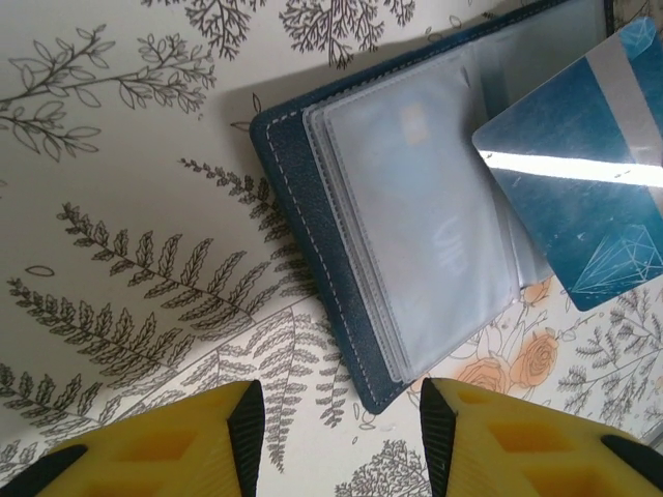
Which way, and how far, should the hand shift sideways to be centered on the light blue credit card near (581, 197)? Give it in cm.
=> Just about 8.0 centimeters right.
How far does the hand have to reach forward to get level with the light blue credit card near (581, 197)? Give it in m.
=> 0.058 meters or so.
